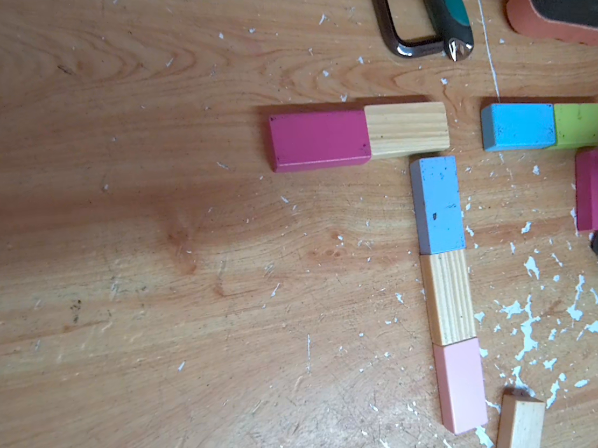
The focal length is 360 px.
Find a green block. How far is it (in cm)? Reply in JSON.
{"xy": [582, 121], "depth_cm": 28.7}
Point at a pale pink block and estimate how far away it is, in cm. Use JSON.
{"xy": [456, 359], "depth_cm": 25.2}
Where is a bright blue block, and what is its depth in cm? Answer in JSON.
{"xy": [435, 173], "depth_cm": 24.3}
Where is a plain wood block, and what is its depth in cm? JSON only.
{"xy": [445, 271], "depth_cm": 24.8}
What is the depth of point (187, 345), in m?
0.208
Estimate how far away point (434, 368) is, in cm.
26.3
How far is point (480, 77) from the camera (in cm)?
27.1
